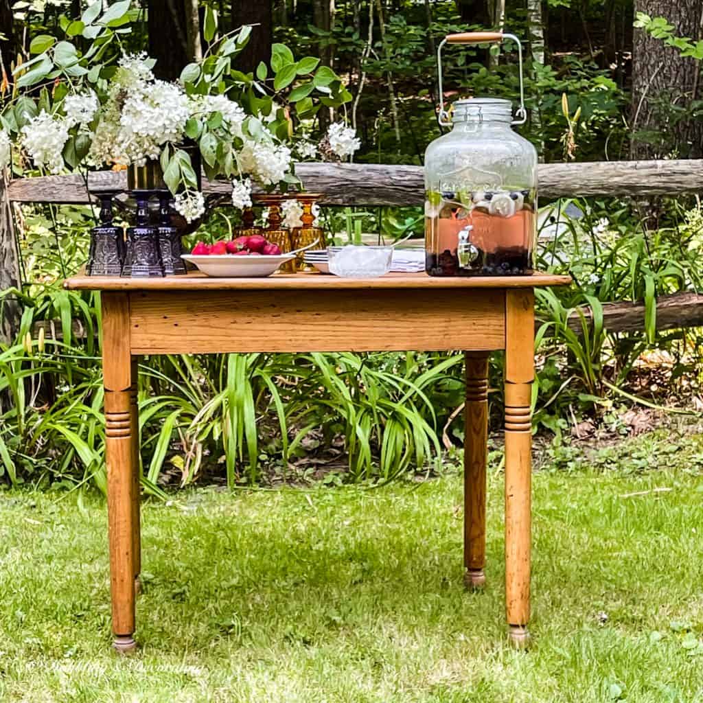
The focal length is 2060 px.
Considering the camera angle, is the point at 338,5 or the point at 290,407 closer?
the point at 290,407

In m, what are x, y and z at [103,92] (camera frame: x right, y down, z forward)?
(-0.58, -0.61, 4.82)

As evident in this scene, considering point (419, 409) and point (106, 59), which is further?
point (419, 409)

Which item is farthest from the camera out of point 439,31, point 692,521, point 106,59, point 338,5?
point 338,5

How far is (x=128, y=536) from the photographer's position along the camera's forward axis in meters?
4.80

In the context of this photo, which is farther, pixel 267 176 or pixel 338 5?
pixel 338 5

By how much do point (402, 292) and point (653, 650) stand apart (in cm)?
104

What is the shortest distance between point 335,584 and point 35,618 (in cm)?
91

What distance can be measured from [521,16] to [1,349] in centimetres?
1040

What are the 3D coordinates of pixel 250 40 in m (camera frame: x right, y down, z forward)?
(-0.67, -2.04, 13.51)

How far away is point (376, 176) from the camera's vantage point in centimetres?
821

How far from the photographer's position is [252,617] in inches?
211

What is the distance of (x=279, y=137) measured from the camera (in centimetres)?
550

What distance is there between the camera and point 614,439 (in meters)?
8.86

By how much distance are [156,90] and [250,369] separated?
339cm

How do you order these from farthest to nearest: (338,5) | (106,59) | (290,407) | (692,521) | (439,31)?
(338,5) → (439,31) → (290,407) → (692,521) → (106,59)

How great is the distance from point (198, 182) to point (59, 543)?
6.36 ft

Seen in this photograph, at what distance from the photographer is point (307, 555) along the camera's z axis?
6387mm

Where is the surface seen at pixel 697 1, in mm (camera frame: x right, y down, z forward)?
(2236, -2263, 13305)

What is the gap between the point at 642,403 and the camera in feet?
29.7

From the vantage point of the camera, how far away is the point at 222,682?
4.59 metres

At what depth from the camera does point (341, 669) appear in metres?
4.70

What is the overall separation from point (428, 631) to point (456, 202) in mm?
1130
